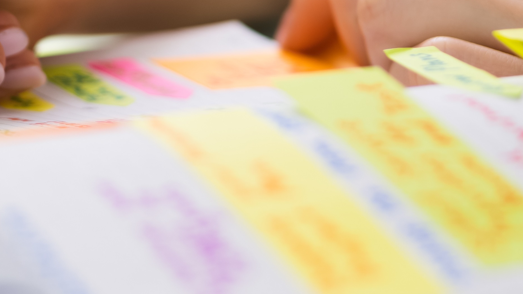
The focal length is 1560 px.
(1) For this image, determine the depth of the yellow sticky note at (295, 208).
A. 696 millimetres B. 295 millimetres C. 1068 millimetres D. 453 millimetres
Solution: B. 295 millimetres
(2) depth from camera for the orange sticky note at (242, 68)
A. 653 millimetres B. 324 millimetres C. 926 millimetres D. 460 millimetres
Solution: D. 460 millimetres
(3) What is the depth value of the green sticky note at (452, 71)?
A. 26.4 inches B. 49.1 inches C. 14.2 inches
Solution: C. 14.2 inches
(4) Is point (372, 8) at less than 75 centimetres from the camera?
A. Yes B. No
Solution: A. Yes
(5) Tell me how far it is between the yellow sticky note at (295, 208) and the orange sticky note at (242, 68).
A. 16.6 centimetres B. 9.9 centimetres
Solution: A. 16.6 centimetres
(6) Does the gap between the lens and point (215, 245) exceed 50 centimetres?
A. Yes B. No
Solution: B. No
